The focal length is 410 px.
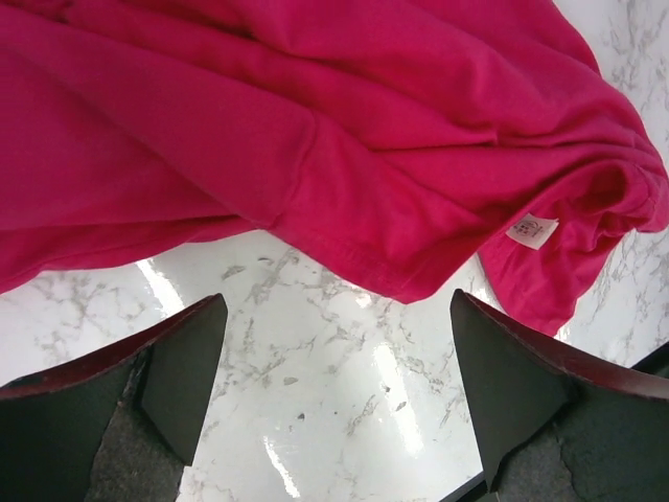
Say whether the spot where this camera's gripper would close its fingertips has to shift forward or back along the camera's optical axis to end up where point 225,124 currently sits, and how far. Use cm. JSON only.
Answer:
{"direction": "forward", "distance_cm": 4.0}

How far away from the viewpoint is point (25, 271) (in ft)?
0.632

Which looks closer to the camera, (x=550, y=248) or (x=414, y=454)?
(x=550, y=248)

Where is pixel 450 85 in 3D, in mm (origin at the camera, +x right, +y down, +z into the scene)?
(64, -97, 237)

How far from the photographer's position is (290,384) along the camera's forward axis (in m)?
0.284

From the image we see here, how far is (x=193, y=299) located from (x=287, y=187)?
8.9 cm

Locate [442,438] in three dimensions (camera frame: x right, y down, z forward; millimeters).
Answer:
(92, 167, 366)

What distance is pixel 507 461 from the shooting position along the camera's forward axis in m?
0.100

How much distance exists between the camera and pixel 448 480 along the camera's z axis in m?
0.390

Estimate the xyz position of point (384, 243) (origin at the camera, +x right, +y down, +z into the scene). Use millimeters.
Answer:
(28, -6, 265)

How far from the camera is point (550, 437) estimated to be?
7.9cm

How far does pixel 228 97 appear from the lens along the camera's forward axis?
0.184 m

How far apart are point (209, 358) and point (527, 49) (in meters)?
0.257

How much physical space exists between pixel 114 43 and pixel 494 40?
20.8 cm

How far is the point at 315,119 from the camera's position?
0.684ft

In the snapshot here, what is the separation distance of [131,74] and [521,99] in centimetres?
21.7

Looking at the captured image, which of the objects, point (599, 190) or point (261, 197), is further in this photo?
point (599, 190)

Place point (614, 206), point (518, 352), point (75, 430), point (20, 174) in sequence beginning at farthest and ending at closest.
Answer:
point (614, 206), point (20, 174), point (518, 352), point (75, 430)

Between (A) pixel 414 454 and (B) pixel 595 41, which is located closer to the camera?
(B) pixel 595 41

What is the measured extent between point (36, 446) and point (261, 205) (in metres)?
0.164

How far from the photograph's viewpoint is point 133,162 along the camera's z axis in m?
0.199

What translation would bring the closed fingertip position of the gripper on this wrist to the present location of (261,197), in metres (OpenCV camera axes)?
(-0.039, -0.047, 0.062)

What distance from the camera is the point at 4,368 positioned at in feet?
0.695

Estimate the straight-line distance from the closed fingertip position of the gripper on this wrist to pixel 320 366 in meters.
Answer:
0.154

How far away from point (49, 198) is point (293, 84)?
128mm

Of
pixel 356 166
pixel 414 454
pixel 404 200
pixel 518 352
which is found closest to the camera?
pixel 518 352

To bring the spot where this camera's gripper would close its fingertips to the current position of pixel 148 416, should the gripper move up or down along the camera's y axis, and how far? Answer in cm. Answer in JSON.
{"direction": "down", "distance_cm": 1.8}
